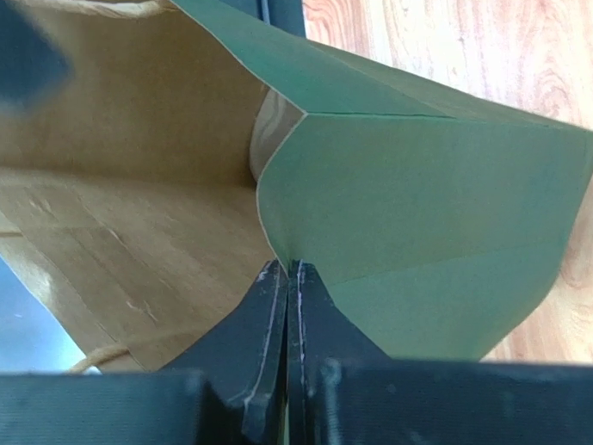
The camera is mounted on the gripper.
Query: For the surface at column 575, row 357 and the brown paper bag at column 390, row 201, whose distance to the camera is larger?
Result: Probably the surface at column 575, row 357.
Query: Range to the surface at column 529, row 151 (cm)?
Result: 22.7 centimeters, roughly.
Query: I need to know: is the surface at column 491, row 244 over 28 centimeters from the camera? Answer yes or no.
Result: no
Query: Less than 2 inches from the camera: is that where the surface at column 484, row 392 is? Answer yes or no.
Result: yes
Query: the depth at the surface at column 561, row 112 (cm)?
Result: The surface at column 561, row 112 sits about 36.8 centimeters away.
